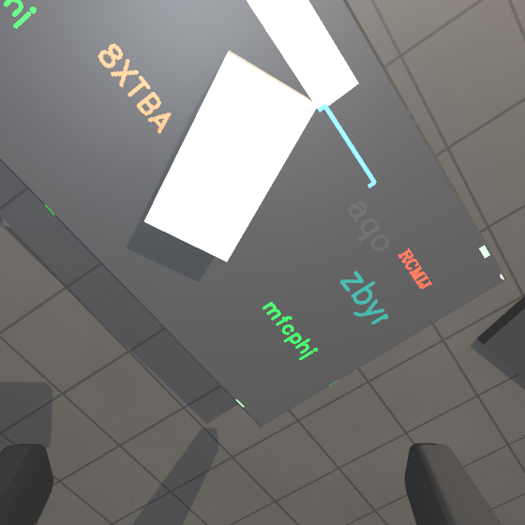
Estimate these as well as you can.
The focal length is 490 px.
How far ahead of the fingertips, along the approach axis, is the block @ column 230, row 157, in centimeters? Return JSON.
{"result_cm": 3.6}
Relative to the TCP, is pixel column 417, row 141 off to the right? Return JSON.
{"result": true}
Q: in the gripper frame, how should the end effector translate to align with the box @ column 319, row 231, in centimeters? Return JSON. Count right and down as positive.
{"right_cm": 2.1, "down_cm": -2.5}
For a straight-on approach to pixel column 382, row 42, what lateral and vertical repositioning does the gripper need first, in centimeters? Return JSON. Use signs: + is right and down.
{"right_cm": 4.3, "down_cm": -6.9}
from the fingertips, is pixel column 353, row 352 under 10 centimeters away
Return JSON.
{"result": true}
Tell me the distance between the camera and pixel column 382, row 42. [centimeters] Return JSON.
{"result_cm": 15.0}
What forward distance along the gripper's pointing direction separates the fingertips from the box @ column 319, row 231, in centimeters? Return JSON.
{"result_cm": 5.3}
